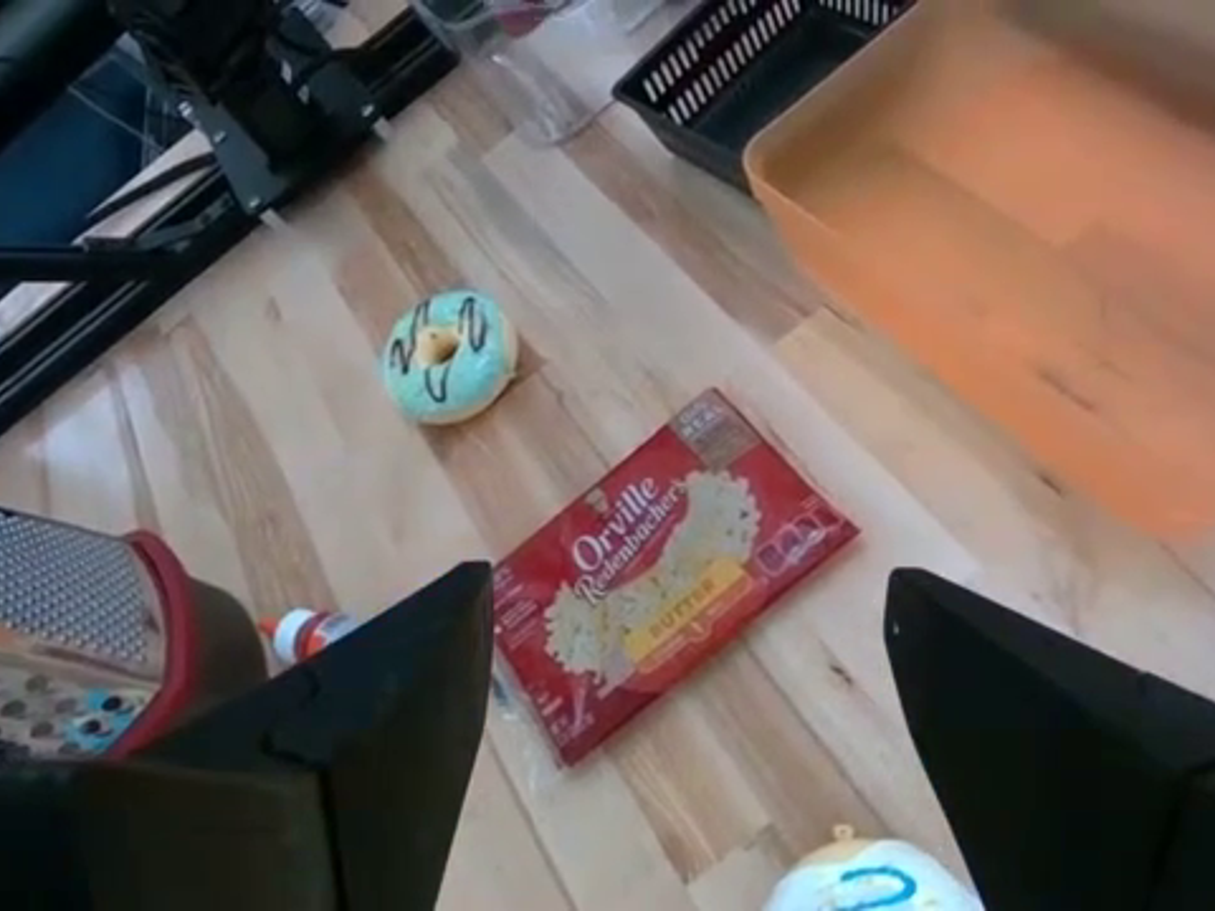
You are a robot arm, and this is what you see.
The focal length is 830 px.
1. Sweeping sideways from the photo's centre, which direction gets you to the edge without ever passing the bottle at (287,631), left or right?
right
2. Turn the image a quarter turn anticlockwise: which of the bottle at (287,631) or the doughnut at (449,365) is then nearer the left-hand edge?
the doughnut
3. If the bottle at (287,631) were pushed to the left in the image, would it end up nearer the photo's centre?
no
